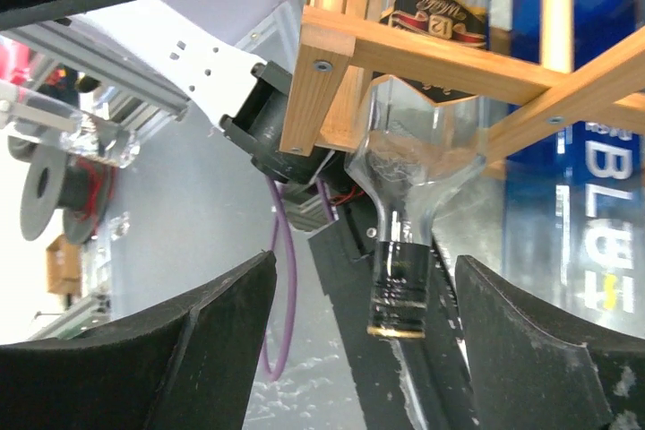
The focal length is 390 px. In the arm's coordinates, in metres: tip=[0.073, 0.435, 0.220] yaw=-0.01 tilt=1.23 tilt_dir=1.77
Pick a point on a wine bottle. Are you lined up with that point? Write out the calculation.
Wine bottle: pixel (399, 270)
Spot straight below the gripper: (417, 277)
Gap right in the image: about -0.008 m
Gap up in the image: about 0.004 m
Image right, in the arm's axes = (cos(yaw), sin(yaw)) = (cos(-0.01), sin(-0.01)) = (1.000, -0.010)
Image up, in the arm's axes = (-sin(yaw), cos(yaw)) = (0.010, 1.000)
Move = gap right * image right + gap up * image up = -0.008 * (1.000, -0.010) + 0.004 * (0.010, 1.000) = (-0.008, 0.004) m
Goal = tip + move = (0.073, 0.435) + (-0.008, 0.004) = (0.065, 0.439) m
Length of the move = sqrt((-0.008)^2 + 0.004^2) = 0.009 m
Lined up (within 0.02 m)? 0.009 < 0.02, so yes
